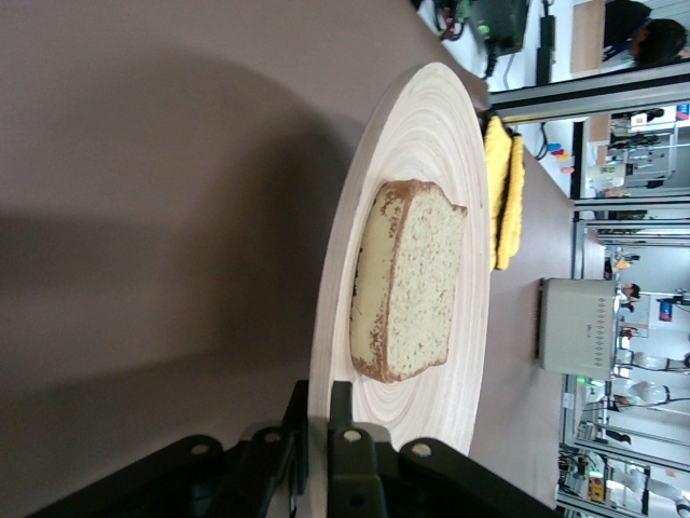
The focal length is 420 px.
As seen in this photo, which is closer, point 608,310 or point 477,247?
point 477,247

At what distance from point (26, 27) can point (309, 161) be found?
165 millimetres

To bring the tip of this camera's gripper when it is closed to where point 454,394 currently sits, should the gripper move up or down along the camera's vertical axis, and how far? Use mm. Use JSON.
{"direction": "down", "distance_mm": 46}

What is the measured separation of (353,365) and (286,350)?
0.07 metres

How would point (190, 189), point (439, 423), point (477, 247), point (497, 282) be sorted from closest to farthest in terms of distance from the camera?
1. point (190, 189)
2. point (439, 423)
3. point (477, 247)
4. point (497, 282)

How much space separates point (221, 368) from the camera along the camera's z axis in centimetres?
23.1

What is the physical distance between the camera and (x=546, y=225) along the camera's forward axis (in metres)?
1.15

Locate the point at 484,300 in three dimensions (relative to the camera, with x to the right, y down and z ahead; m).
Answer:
(0.126, 0.034, 0.386)

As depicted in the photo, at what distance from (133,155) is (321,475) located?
0.15 m

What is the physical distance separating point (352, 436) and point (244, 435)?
0.03 metres

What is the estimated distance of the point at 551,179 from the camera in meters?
1.19

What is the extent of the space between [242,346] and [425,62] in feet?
1.18

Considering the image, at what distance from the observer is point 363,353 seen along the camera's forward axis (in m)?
0.21

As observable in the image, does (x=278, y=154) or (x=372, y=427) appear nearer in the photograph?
(x=372, y=427)

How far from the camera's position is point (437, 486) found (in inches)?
3.92

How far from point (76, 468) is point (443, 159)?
0.859 feet

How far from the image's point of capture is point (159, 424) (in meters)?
0.20

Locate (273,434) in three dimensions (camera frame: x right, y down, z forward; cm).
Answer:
(-2.2, 4.9, 12.0)

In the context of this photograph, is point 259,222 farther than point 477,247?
No

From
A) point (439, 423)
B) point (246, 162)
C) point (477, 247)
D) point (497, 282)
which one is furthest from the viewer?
point (497, 282)

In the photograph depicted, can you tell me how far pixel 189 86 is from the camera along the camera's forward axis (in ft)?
0.68

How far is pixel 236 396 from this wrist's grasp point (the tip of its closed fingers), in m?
0.10

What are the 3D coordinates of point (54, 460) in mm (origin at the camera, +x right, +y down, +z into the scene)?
(-116, 78, 164)

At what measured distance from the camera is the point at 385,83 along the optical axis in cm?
37.4

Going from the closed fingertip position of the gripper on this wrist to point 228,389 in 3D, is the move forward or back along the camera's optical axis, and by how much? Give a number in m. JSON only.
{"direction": "forward", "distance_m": 0.071}

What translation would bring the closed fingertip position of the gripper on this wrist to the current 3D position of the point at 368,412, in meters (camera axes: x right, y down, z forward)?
(0.021, 0.022, 0.071)

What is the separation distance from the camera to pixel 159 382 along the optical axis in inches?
7.86
